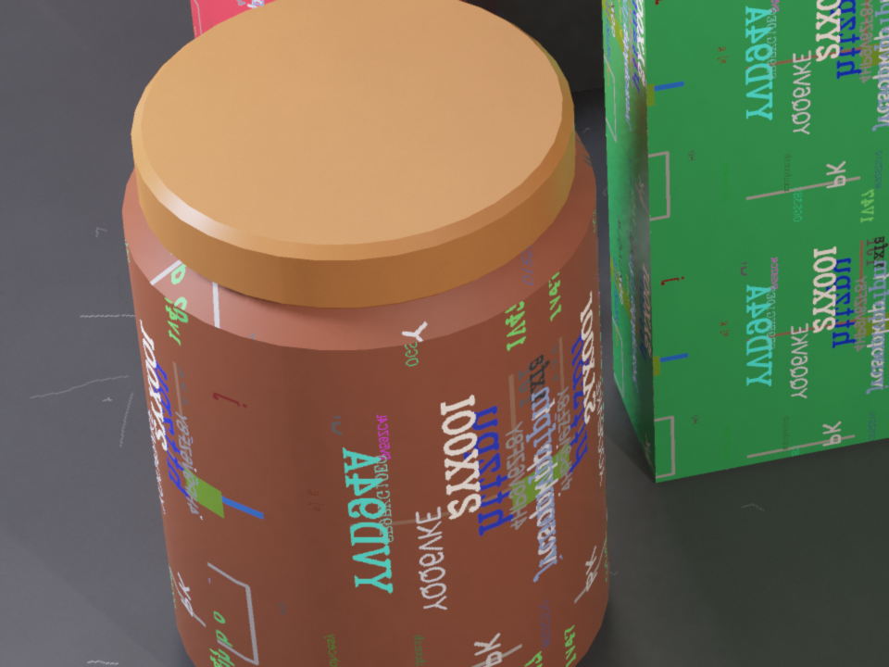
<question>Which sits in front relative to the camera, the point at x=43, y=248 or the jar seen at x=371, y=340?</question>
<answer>the jar seen at x=371, y=340</answer>
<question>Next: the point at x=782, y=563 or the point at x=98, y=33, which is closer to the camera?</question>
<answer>the point at x=782, y=563</answer>
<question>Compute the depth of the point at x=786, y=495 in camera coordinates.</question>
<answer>around 32.9 inches</answer>
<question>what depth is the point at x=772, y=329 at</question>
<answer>around 32.2 inches</answer>
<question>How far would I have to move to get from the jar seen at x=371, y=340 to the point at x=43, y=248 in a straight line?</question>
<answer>around 8.5 inches</answer>
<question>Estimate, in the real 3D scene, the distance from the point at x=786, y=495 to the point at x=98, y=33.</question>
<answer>around 9.3 inches</answer>
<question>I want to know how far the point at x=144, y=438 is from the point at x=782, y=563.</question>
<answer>around 5.6 inches</answer>
